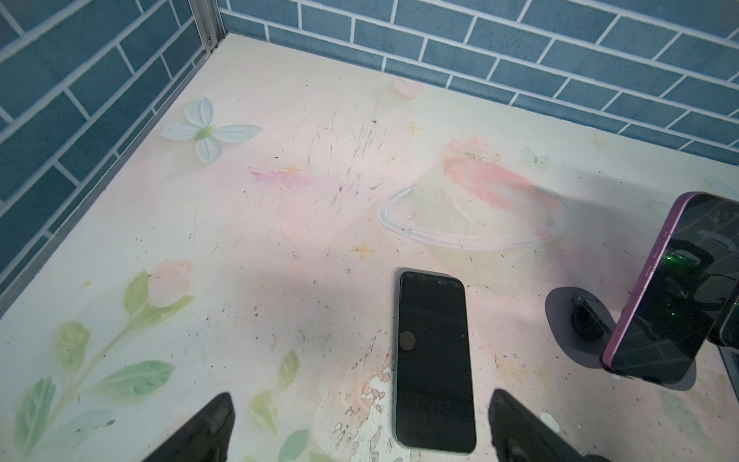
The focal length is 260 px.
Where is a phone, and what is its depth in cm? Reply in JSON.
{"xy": [435, 405], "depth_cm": 22.8}
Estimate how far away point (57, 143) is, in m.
0.291
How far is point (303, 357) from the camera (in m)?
0.238
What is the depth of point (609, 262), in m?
0.334
